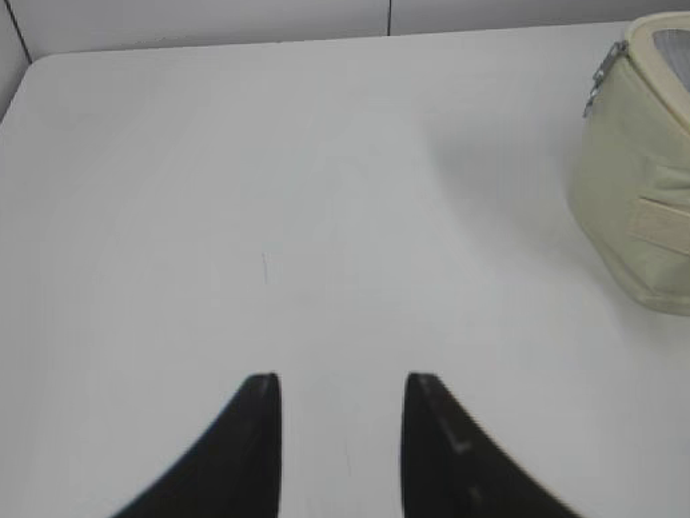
measured depth of pixel x=517, y=406	39.8 cm
measured depth of pixel x=263, y=75	65.0 cm
measured depth of pixel x=259, y=329	43.8 cm
measured depth of pixel x=467, y=86	63.1 cm
measured depth of pixel x=334, y=188	53.3 cm
measured depth of pixel x=471, y=220	50.6 cm
distance between pixel x=467, y=86 and pixel x=259, y=329	33.6 cm
distance camera to pixel x=238, y=486	8.1 cm
